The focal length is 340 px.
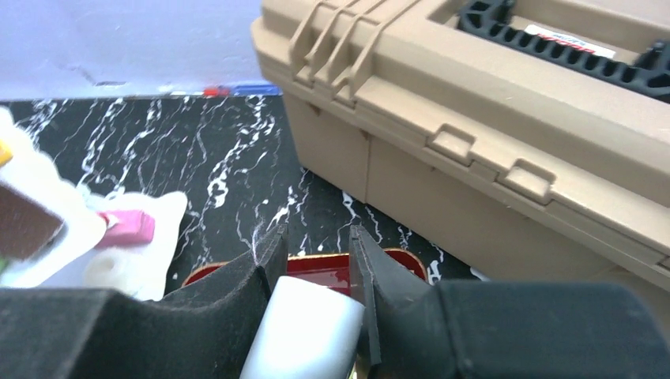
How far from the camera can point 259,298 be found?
8.8 cm

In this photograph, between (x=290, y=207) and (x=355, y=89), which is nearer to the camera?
(x=355, y=89)

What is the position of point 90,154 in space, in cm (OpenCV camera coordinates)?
(-33.3, -5.2, 46.0)

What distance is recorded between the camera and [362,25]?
0.757ft

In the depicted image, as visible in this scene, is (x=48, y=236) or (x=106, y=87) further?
(x=106, y=87)

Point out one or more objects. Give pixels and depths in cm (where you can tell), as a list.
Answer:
- tan toolbox (474, 134): 21.1 cm
- label (568, 42)

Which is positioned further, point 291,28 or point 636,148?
point 291,28

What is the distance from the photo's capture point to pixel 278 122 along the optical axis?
0.488 m

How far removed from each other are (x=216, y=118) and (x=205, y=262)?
0.745ft

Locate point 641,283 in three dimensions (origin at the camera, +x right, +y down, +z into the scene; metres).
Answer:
(0.191, 0.056, 0.212)

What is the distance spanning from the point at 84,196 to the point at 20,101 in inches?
9.92

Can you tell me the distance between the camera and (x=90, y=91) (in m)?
0.534

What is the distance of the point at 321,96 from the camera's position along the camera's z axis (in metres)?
0.264

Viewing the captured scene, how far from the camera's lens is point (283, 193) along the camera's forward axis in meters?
0.417

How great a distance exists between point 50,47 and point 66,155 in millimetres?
171

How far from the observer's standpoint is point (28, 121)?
19.64 inches

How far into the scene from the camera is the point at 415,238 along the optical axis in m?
0.378

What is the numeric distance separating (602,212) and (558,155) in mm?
38
